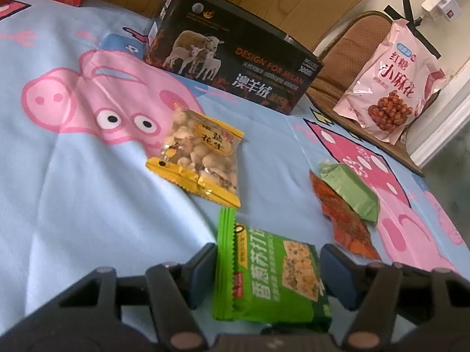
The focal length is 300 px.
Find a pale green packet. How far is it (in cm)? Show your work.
Pixel: (348, 187)
Edge pixels: (324, 161), (378, 215)
Apparent span = √((378 - 324)² + (215 - 161)²) = 76 px
True span ≈ 7.8 cm
Distance = focal length × true span / apparent span = 300 × 7.8 / 76 = 30.8 cm
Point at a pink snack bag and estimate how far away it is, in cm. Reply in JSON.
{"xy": [392, 86], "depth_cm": 53.2}
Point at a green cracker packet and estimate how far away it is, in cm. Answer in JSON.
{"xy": [267, 267], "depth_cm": 14.9}
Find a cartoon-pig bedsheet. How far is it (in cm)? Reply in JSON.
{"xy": [46, 187], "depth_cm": 11.9}
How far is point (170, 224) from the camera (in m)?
0.156
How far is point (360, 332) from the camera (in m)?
0.061
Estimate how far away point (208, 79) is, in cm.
30.7
